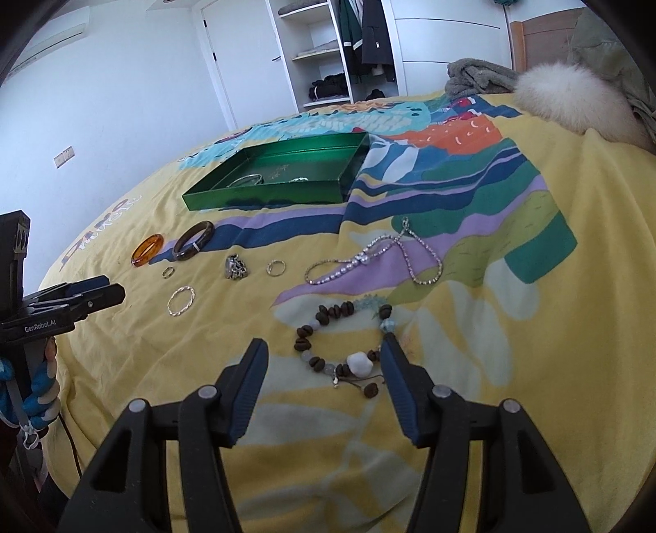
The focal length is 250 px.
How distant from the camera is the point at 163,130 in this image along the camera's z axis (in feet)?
5.248

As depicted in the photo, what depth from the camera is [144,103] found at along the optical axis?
1.312 m

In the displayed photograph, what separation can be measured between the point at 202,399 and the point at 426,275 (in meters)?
0.176

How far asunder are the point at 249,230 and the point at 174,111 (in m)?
2.332

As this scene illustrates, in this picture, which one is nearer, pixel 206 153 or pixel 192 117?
pixel 206 153

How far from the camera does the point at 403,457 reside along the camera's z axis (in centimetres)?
10.0

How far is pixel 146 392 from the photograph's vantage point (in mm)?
165

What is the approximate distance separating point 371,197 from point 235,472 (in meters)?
0.298

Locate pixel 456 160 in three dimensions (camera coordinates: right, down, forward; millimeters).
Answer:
(183, -161, 287)

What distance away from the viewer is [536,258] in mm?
124

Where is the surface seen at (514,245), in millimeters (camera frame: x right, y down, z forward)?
(137, -22, 143)

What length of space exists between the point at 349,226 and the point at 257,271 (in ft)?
0.346

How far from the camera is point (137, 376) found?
18.5cm

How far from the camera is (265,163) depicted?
485 millimetres

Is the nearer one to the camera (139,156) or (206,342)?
(206,342)

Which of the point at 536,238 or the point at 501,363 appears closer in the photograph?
the point at 501,363

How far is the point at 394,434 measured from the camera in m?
0.115

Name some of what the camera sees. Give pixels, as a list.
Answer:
- beaded bracelet (344, 340)
